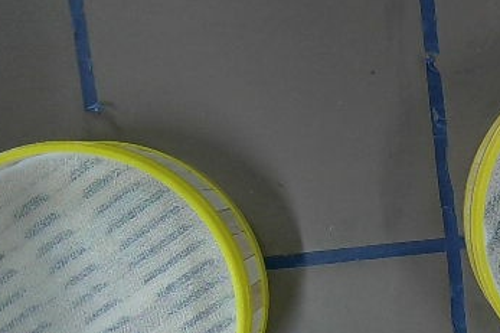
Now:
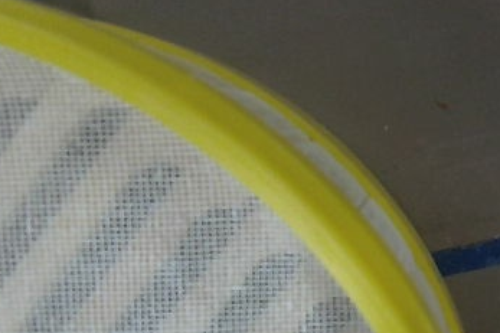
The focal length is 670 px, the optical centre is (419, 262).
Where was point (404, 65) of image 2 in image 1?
[262, 164]
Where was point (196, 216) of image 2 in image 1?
[143, 221]
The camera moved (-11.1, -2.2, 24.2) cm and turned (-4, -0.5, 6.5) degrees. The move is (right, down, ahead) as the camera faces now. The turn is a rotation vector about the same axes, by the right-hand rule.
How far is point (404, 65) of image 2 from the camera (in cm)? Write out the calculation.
Same point in image 1: (262, 164)
Lens distortion: small
Without the rotation = (262, 164) rotated by (4, 0.5, -6.5) degrees = (253, 134)
Parallax in x = 253 − 404 = -151 px
Pixels from centre = 253 − 419 = -166 px
Depth = (focal length × move right − pixels from centre × move ahead) ÷ parallax = (670 × (-11.1) − (-166) × 24.2) ÷ (-151) = (-7437 − (-4017.2)) ÷ (-151) = -3419.8 ÷ (-151) = 22.6 cm
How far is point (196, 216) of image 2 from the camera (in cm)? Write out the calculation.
Same point in image 1: (143, 221)
Lens distortion: small
Without the rotation = (143, 221) rotated by (4, 0.5, -6.5) degrees = (143, 205)
Parallax in x = 143 − 196 = -53 px
Pixels from centre = 143 − 419 = -276 px
Depth = (focal length × move right − pixels from centre × move ahead) ÷ parallax = (670 × (-11.1) − (-276) × 24.2) ÷ (-53) = (-7437 − (-6679.2)) ÷ (-53) = -757.8 ÷ (-53) = 14.3 cm
